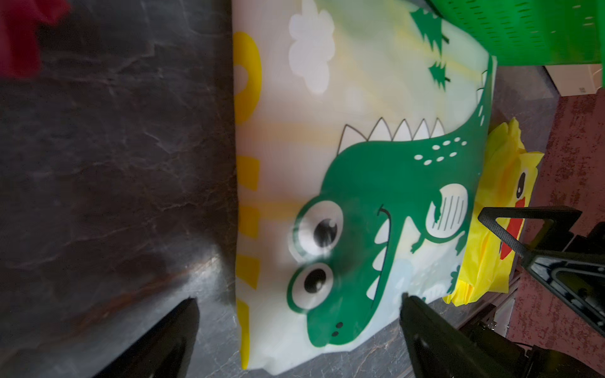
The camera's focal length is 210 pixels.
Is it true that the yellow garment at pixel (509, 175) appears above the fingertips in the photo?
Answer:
yes
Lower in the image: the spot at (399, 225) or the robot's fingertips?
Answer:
the robot's fingertips
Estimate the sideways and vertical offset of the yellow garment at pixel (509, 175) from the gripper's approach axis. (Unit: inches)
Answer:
11.0 inches to the right and 1.1 inches down
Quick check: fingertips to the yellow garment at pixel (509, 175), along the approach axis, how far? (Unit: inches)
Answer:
7.8 inches
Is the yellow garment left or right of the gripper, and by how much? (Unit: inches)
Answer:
11.0 inches to the right
